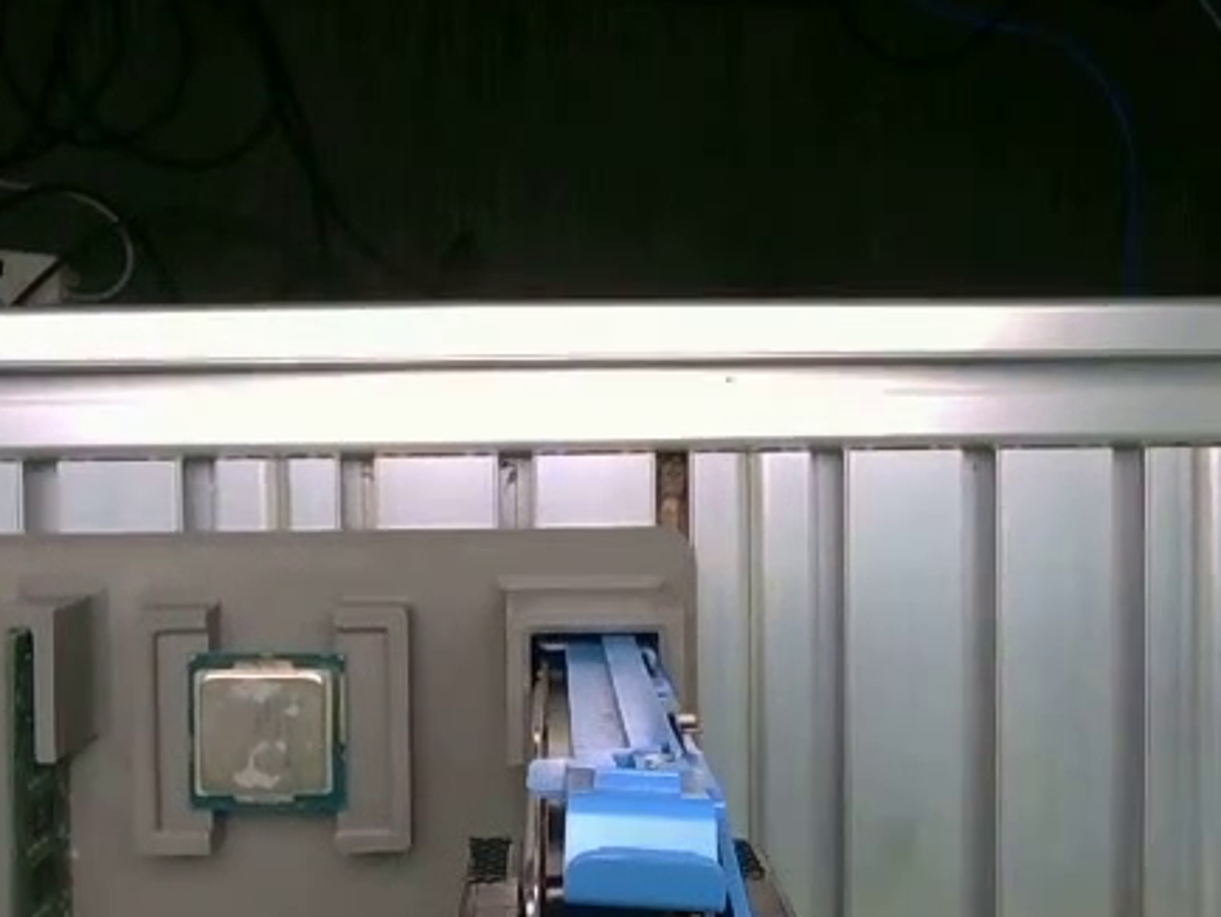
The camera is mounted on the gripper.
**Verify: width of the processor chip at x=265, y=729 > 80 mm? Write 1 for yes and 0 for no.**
0

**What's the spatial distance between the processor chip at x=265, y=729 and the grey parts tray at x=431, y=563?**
approx. 54 mm

